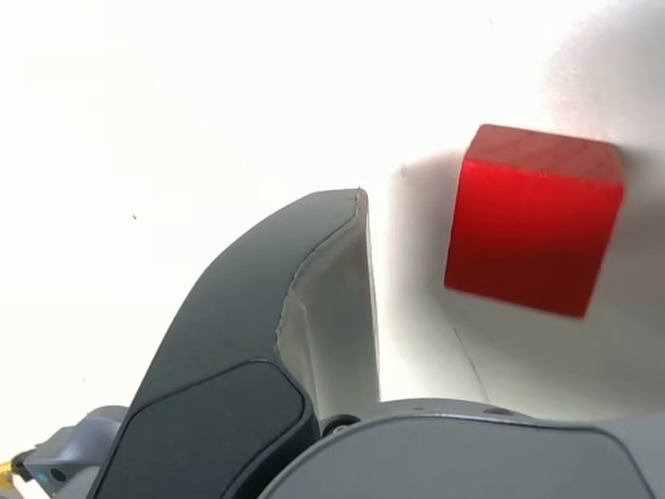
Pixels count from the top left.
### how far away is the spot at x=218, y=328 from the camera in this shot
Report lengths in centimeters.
~8.3 centimeters

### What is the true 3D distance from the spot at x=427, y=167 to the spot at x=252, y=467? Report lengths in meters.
~0.135 meters

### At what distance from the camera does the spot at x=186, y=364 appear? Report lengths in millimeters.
~78 millimeters

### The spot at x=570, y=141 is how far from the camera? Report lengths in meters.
~0.151 meters

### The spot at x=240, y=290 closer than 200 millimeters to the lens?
yes

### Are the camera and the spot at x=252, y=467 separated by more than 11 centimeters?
no

